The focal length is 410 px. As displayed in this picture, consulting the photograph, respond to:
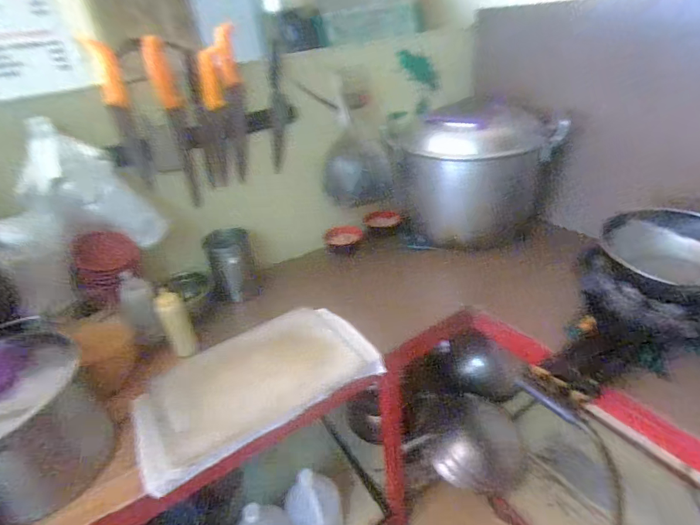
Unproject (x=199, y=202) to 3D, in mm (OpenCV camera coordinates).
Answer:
(-367, -147, 996)

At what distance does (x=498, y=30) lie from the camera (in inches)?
45.05

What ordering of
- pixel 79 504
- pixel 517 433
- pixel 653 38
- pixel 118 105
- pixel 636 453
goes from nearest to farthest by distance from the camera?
1. pixel 79 504
2. pixel 118 105
3. pixel 653 38
4. pixel 636 453
5. pixel 517 433

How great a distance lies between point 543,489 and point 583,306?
2.267 feet

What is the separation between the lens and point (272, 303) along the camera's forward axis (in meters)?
1.135

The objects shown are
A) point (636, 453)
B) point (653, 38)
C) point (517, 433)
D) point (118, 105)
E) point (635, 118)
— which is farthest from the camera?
point (517, 433)

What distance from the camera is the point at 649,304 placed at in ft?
2.616

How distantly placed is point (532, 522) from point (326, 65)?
1.411m

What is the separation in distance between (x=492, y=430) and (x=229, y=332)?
0.945 m

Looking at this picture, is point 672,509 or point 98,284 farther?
point 672,509

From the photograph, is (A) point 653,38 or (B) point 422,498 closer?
(A) point 653,38

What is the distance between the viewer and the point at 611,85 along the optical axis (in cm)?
104.8

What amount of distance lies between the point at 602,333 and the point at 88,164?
3.513 feet

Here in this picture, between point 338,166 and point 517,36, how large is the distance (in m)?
0.631

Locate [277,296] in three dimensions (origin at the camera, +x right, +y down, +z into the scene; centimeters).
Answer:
(-20.3, 9.5, 114.7)

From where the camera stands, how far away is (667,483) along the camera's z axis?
113.4 cm

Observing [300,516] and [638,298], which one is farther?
[300,516]

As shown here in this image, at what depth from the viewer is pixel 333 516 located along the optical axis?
116.8 cm

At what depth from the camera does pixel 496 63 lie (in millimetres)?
1202

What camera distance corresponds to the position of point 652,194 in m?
1.108

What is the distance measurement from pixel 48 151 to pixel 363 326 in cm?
91.6

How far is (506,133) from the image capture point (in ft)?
3.530

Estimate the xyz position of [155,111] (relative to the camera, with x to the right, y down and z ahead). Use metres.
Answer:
(-0.409, -0.319, 0.859)
